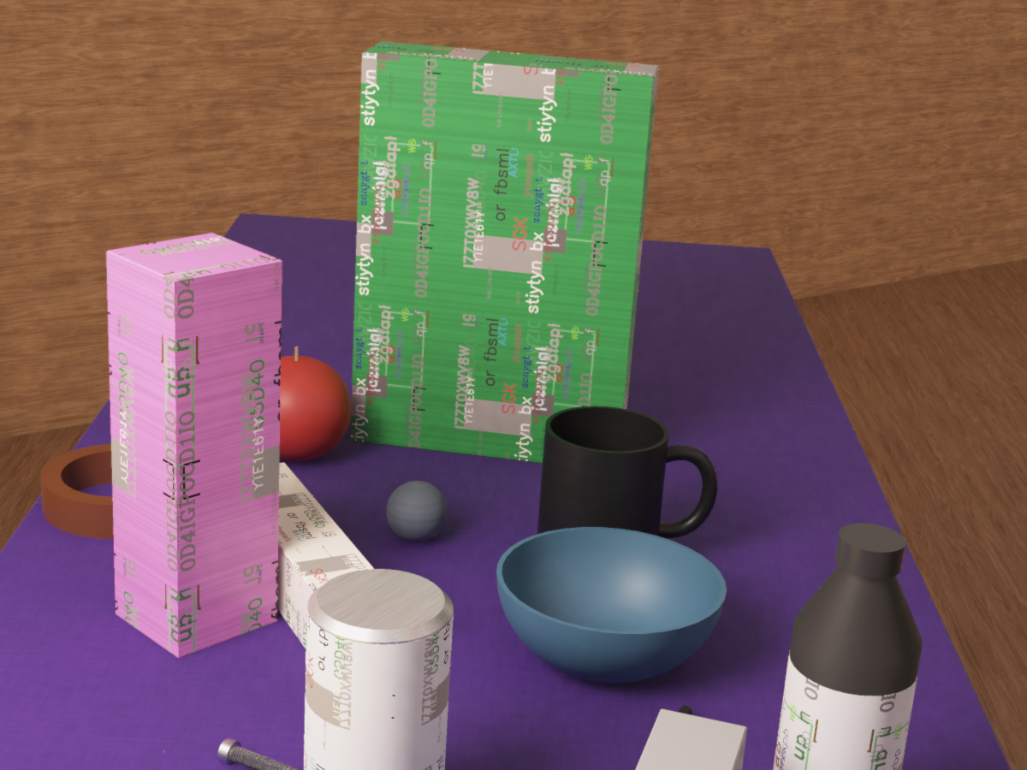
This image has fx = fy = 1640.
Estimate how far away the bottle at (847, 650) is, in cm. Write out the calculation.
Physical size ≈ 5.8 cm
Endpoints: (790, 642), (919, 660)
Size in pixels = √((919 − 790)² + (660 − 642)²) = 130 px
Depth = focal length × physical size / size in pixels = 1640 × 5.8 / 130 = 73.2 cm
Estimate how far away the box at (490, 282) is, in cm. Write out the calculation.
Physical size ≈ 29.3 cm
Endpoints: (475, 454), (511, 52)
Size in pixels = √((511 − 475)² + (454 − 52)²) = 404 px
Depth = focal length × physical size / size in pixels = 1640 × 29.3 / 404 = 118.9 cm
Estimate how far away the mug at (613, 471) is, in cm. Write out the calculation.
Physical size ≈ 11.4 cm
Endpoints: (542, 469), (715, 474)
Size in pixels = √((715 − 542)² + (474 − 469)²) = 173 px
Depth = focal length × physical size / size in pixels = 1640 × 11.4 / 173 = 108.1 cm
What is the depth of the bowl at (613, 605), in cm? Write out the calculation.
Physical size ≈ 12.2 cm
Endpoints: (498, 589), (717, 621)
Size in pixels = √((717 − 498)² + (621 − 589)²) = 221 px
Depth = focal length × physical size / size in pixels = 1640 × 12.2 / 221 = 90.5 cm
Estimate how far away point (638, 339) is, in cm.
149.0
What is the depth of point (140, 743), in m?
0.836
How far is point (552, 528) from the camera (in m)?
1.029
